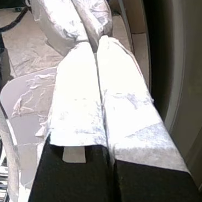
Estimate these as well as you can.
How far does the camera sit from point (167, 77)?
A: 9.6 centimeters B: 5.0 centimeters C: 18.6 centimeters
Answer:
C
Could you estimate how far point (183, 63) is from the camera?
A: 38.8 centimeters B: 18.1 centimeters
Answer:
B
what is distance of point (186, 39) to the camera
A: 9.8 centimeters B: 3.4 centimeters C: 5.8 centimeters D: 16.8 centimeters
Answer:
D
